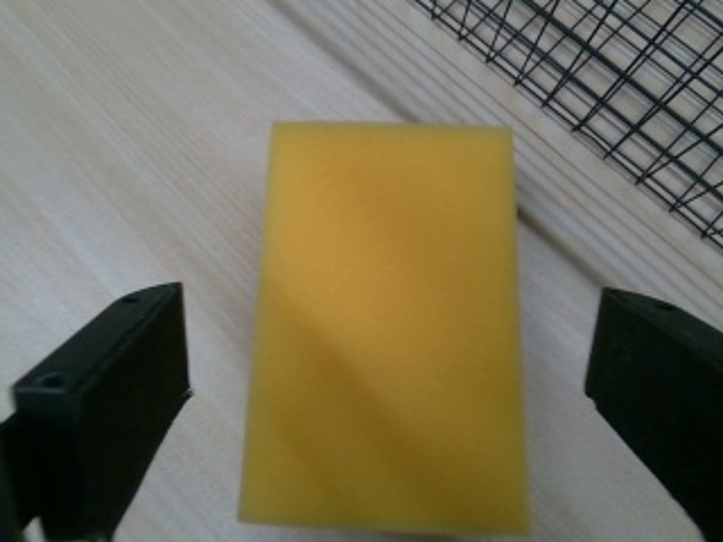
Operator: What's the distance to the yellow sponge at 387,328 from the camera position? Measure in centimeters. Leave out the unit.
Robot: 12.6
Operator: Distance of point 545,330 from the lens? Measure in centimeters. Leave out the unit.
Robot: 15.8
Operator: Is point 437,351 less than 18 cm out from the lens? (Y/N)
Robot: Y
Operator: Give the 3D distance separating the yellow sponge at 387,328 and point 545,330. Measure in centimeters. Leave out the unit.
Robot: 6.0
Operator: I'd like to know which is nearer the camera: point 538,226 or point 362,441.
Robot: point 362,441
